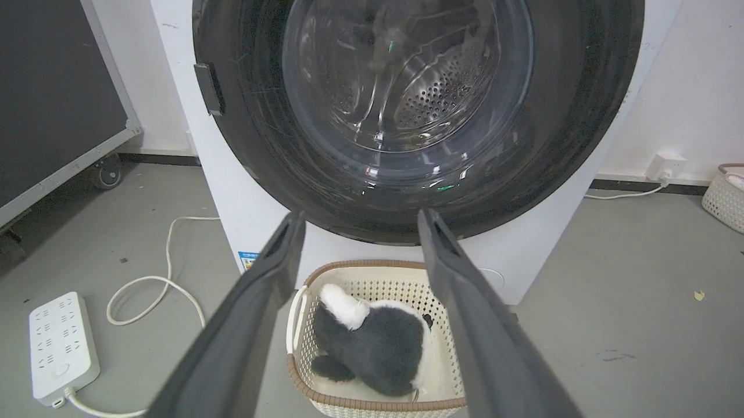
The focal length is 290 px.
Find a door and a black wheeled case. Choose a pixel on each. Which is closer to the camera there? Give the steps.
Door: at (558, 116), depth ≈ 32.7 cm
Black wheeled case: at (57, 87), depth ≈ 74.3 cm
Compare the depths: 32.7 < 74.3
Closer: door
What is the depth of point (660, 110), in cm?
85.0
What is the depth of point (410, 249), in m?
0.53
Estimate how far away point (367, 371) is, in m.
0.45
